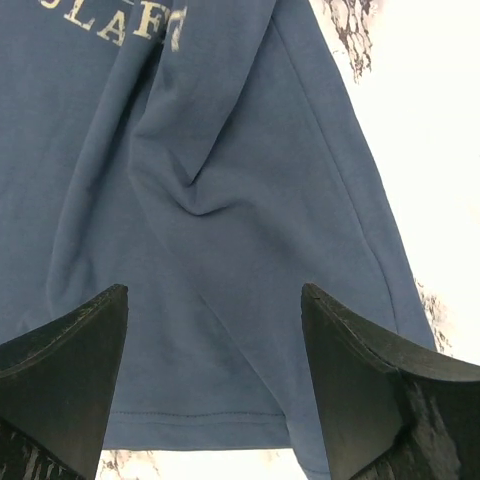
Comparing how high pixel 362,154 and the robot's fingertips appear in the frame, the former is higher.
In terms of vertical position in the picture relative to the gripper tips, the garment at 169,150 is further up.
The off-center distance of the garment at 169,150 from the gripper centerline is 0.02 metres left.
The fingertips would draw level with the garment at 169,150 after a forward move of 0.07 metres.
